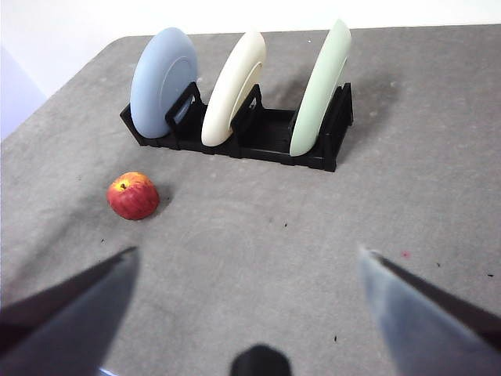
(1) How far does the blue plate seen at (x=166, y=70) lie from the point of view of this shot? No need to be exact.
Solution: 56 centimetres
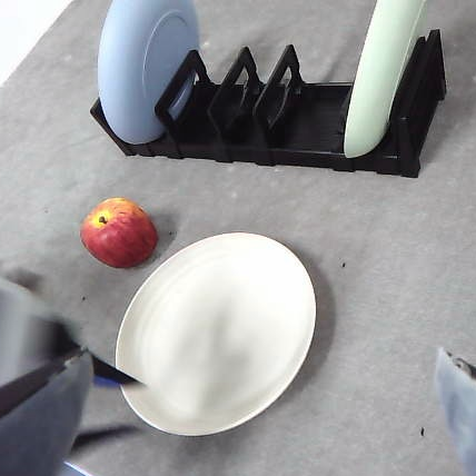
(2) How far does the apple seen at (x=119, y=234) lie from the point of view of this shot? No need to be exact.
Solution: 52 centimetres
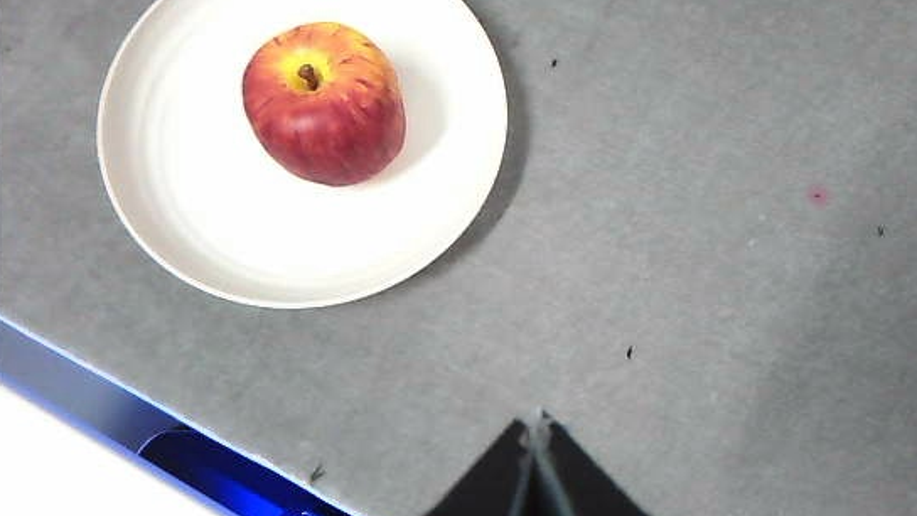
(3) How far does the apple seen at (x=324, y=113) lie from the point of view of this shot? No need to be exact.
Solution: 33 centimetres
